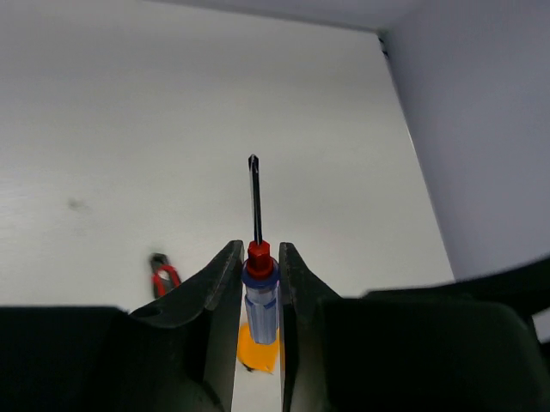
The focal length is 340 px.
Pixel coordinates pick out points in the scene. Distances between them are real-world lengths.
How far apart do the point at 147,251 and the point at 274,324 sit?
260 millimetres

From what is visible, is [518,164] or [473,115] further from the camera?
[473,115]

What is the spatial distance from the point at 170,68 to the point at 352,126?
0.33 meters

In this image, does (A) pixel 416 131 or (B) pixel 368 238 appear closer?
(B) pixel 368 238

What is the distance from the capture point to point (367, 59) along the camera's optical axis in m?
0.67

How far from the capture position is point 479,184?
0.65 metres

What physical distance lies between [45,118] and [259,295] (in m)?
0.34

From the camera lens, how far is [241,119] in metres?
0.48

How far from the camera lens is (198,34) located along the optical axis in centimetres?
47.1

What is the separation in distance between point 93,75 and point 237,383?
0.40m

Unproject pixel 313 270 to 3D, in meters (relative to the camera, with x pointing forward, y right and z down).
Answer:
(0.492, 0.061, 0.087)

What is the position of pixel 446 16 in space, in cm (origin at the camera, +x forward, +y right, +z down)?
(63.3, 33.4, -37.1)

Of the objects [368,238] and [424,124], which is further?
[424,124]

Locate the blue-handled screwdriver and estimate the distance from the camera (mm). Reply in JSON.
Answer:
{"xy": [260, 296], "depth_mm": 136}

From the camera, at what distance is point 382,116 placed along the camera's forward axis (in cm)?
65.5

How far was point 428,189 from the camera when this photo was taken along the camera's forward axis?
2.359 feet

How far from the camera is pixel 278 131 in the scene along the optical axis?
0.51 meters

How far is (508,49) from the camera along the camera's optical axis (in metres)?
0.57
